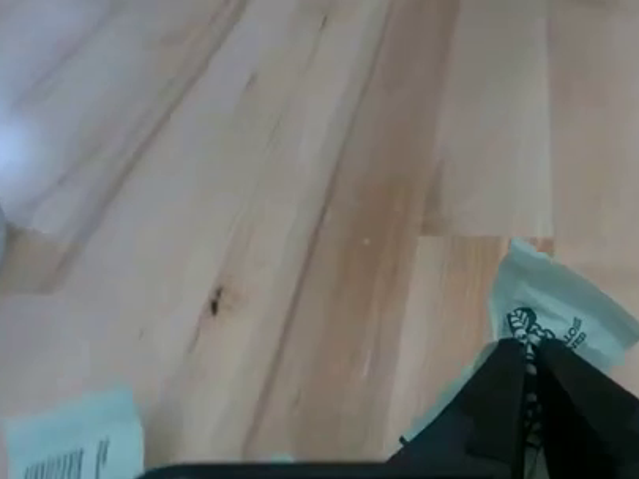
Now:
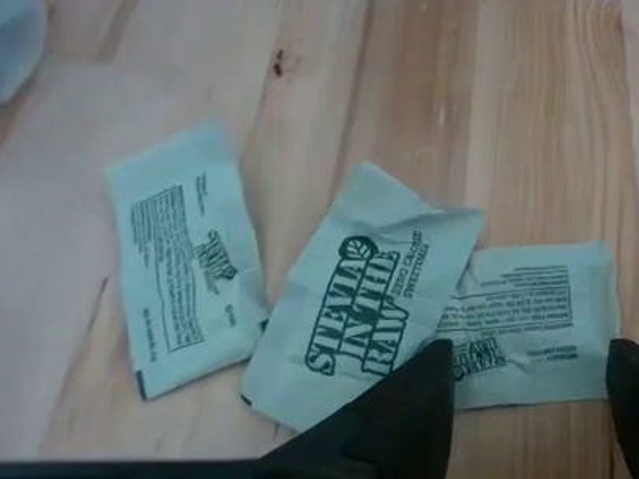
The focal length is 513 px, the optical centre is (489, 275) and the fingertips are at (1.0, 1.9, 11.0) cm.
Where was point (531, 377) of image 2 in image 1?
out of view
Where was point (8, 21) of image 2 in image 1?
out of view
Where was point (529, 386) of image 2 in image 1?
out of view
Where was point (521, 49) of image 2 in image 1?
[454, 291]
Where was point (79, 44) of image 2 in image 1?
[27, 274]
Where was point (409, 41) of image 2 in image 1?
[346, 279]
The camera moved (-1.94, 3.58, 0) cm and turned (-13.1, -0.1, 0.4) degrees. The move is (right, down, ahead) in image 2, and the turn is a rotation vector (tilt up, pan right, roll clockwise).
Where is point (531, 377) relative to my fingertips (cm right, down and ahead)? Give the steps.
Same point in image 1: out of view, so can't triangulate
Depth by eye ≈ 11.1 cm
Right of the camera = (x − centre x) × depth / focal length = (531 − 489) × 11.1 / 513 = 0.9 cm
Down from the camera = (y − centre y) × depth / focal length = (377 − 275) × 11.1 / 513 = 2.2 cm
From the fingertips = (right, down, depth) − fingertips = (0.9, 2.2, 11.1) − (1.0, 1.9, 11.0) = (-0.1, 0.3, 0.1) cm
Is that point where the fingertips would close? yes
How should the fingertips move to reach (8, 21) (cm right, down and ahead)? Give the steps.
Same point in image 1: out of view, so can't triangulate
Depth by eye ≈ 14.1 cm
Right of the camera ≈ -13.4 cm
Down from the camera ≈ -7.1 cm
From the fingertips = (right, down, depth) − fingertips = (-13.4, -7.1, 14.1) − (1.0, 1.9, 11.0) = (-14.4, -9.0, 3.1) cm
Is that point where the fingertips would close? no
